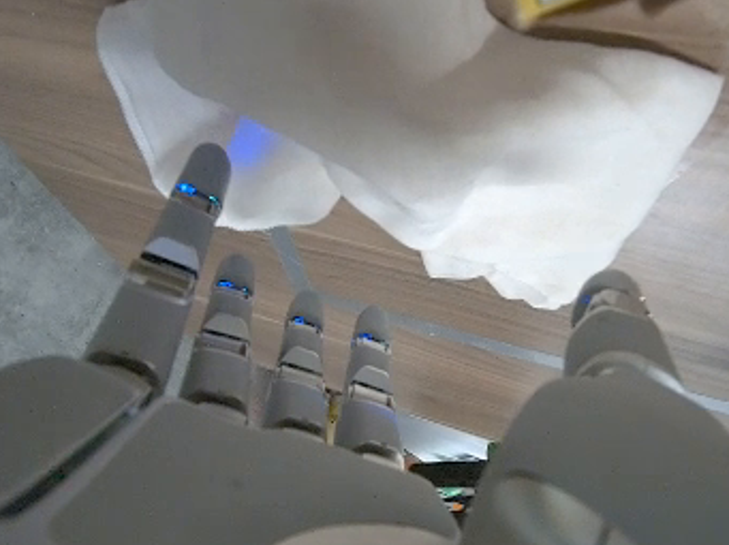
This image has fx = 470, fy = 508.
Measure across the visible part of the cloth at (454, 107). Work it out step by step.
True span ≈ 24.4 cm
Opposite edges: (104, 17), (677, 165)
Span in pixels = √((677 - 104)² + (165 - 17)²) = 592 px
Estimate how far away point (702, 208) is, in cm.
20.8
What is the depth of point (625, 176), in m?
0.180
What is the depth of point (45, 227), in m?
0.424
